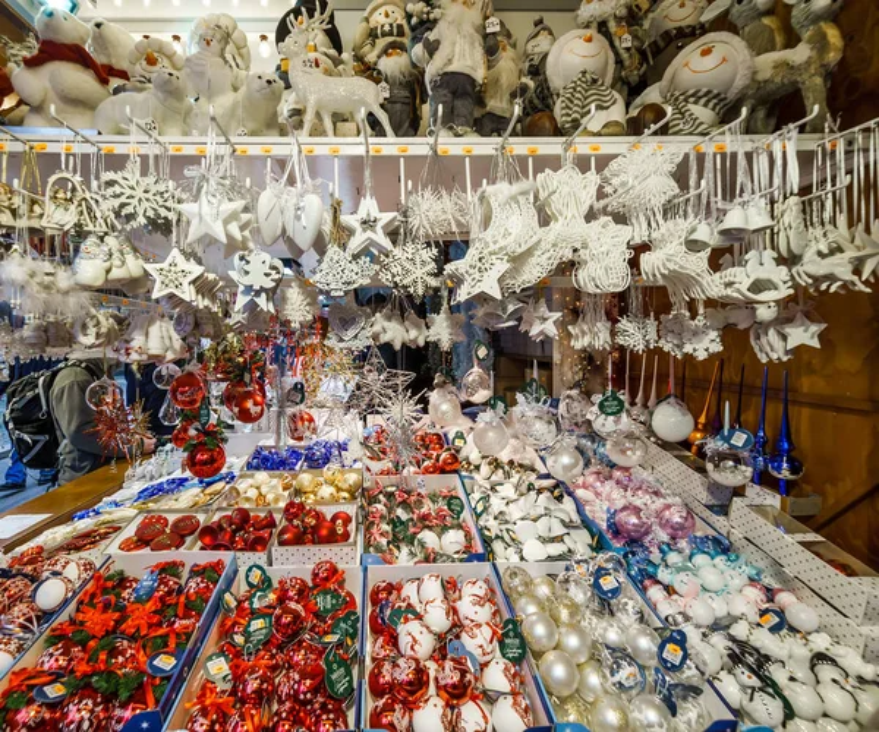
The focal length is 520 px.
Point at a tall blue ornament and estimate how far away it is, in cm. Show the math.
Pixel: (784, 450)
Edge pixels: (784, 495), (785, 371)
Apparent size = sqrt((785 - 784)^2 + (495 - 371)^2) = 124 px
Physical size: about 31.7 cm
Depth = focal length * physical size / apparent size = 520 * 31.7 / 124 = 132.9 cm
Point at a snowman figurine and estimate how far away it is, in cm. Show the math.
Pixel: (702, 84)
Edge pixels: (668, 123), (744, 43)
Apparent size = sqrt((744 - 668)^2 + (123 - 43)^2) = 110 px
Physical size: about 25.2 cm
Depth = focal length * physical size / apparent size = 520 * 25.2 / 110 = 119.1 cm
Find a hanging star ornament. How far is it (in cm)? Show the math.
Pixel: (368, 227)
Edge pixels: (368, 248), (369, 193)
Apparent size = sqrt((369 - 368)^2 + (248 - 193)^2) = 55 px
Physical size: about 9.9 cm
Depth = focal length * physical size / apparent size = 520 * 9.9 / 55 = 93.6 cm
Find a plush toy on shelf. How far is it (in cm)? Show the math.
Pixel: (216, 66)
Edge pixels: (205, 132), (223, 13)
Apparent size = sqrt((223 - 205)^2 + (132 - 13)^2) = 120 px
Physical size: about 28.2 cm
Depth = focal length * physical size / apparent size = 520 * 28.2 / 120 = 122.2 cm
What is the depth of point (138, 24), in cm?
162.0
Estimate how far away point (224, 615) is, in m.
1.022
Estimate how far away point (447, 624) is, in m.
0.975
